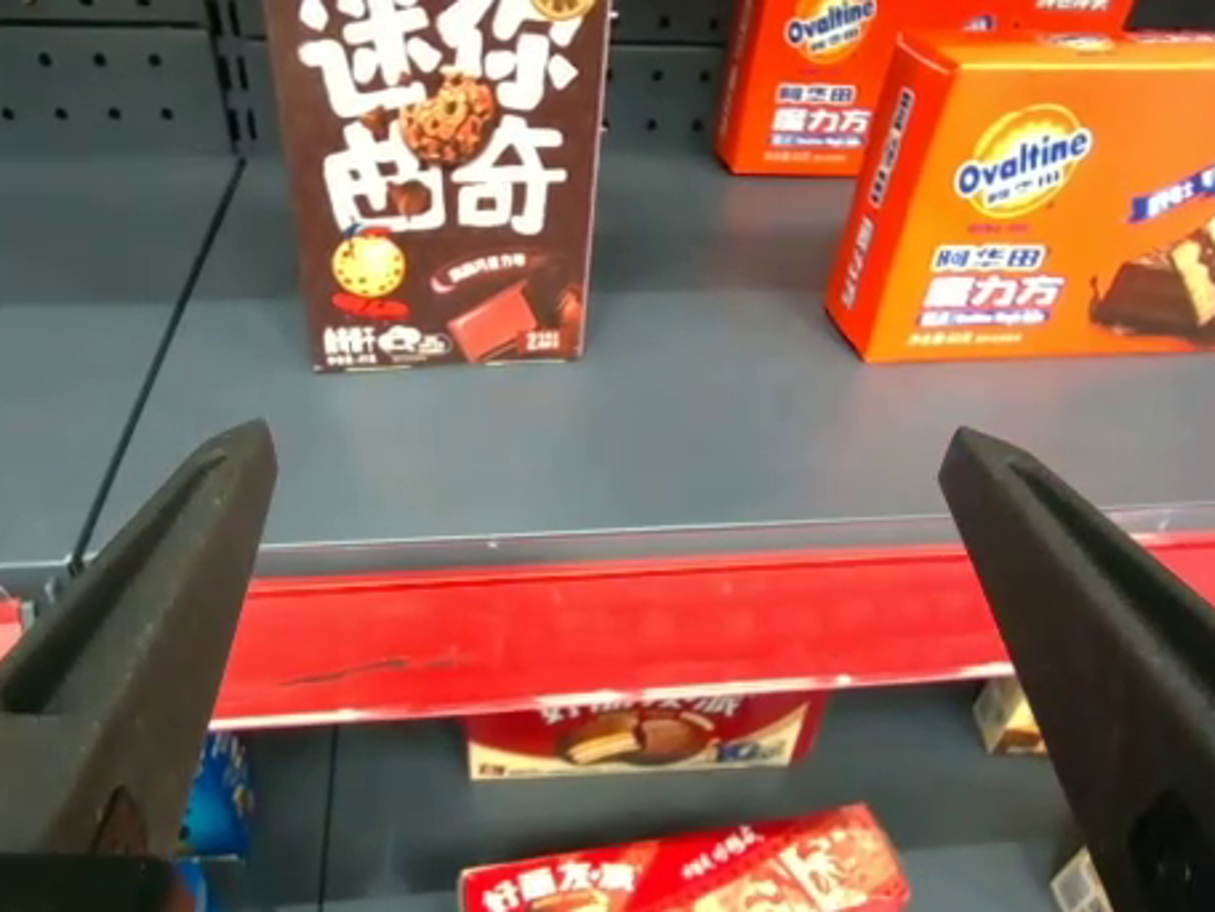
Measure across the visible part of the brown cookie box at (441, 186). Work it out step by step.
Physical span ≈ 9.4 cm
Edge pixels: (294, 186), (595, 186)
Apparent span = 595 - 294 = 301 px
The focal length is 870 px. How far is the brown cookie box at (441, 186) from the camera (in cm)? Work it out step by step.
Depth = focal length * physical span / apparent span = 870 * 9.4 / 301 = 27.2 cm
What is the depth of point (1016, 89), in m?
0.259
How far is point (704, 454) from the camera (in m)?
0.270
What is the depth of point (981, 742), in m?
0.690
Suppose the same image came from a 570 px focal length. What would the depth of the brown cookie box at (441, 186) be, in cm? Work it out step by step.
Depth = focal length * physical span / apparent span = 570 * 9.4 / 301 = 17.8 cm
